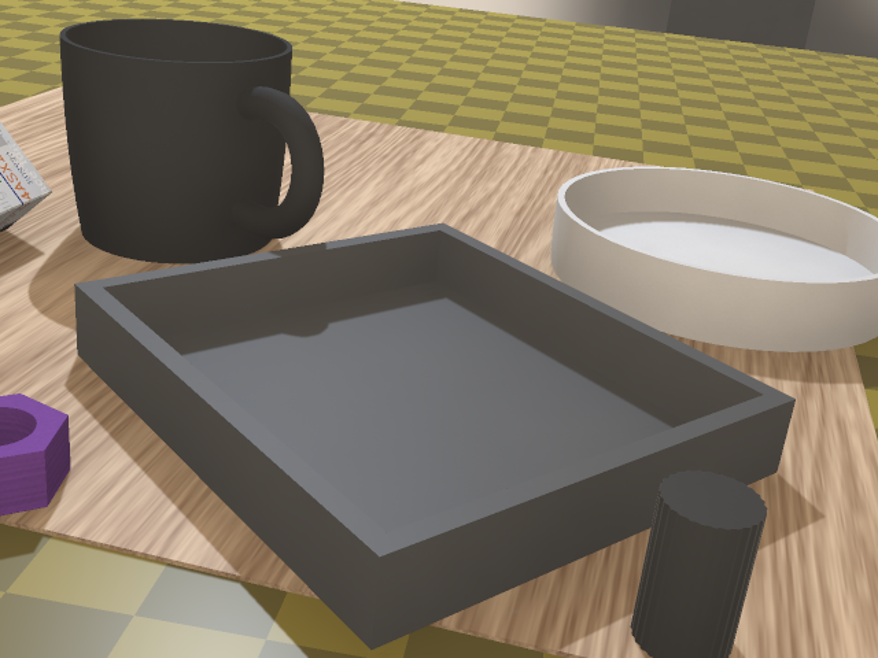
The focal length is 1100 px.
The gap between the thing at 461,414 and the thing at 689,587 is 18 millimeters.
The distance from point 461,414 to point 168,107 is 134 millimeters.
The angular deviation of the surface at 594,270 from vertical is 2°.
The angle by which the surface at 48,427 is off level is 1°.
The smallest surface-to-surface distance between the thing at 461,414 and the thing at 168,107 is 12 millimeters.
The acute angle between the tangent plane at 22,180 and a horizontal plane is 48°.
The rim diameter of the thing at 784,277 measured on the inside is 114 millimeters.
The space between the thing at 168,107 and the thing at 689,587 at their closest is 162 millimeters.
